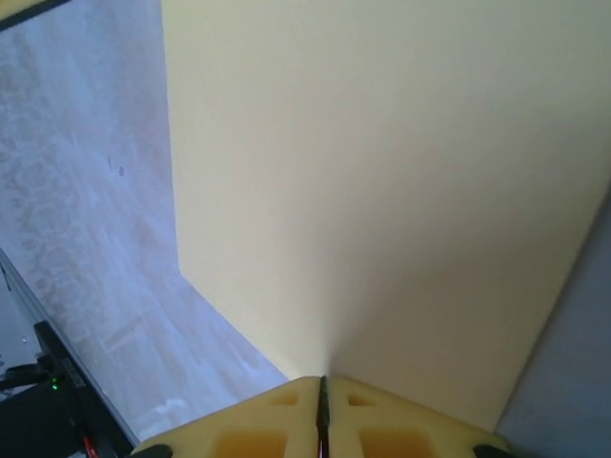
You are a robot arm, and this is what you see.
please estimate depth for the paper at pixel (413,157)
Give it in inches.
2.4 inches
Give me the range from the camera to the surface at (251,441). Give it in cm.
7.1 centimeters
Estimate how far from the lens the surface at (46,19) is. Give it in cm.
15.9 centimeters
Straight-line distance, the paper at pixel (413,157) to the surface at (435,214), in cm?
0.9 centimeters
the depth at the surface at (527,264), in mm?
53 millimeters
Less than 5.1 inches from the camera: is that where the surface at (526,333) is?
yep
